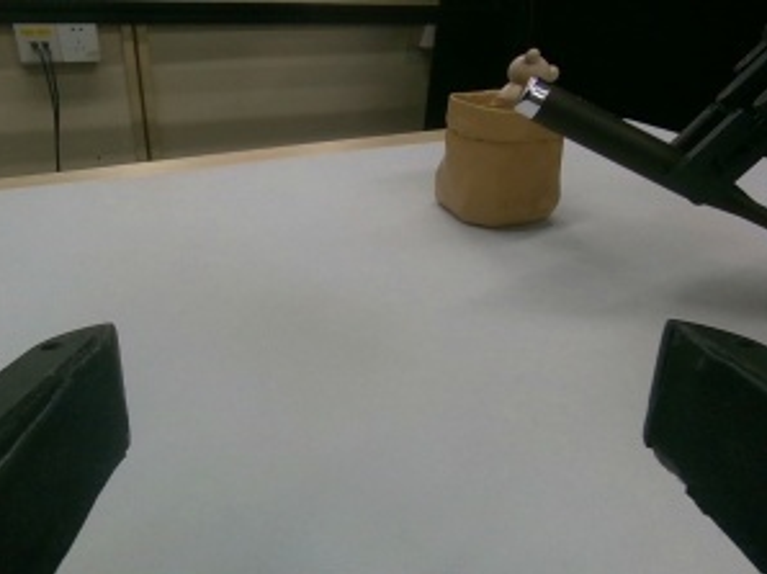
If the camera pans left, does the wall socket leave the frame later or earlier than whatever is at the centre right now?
later
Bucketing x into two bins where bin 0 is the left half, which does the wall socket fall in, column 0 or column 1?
column 0
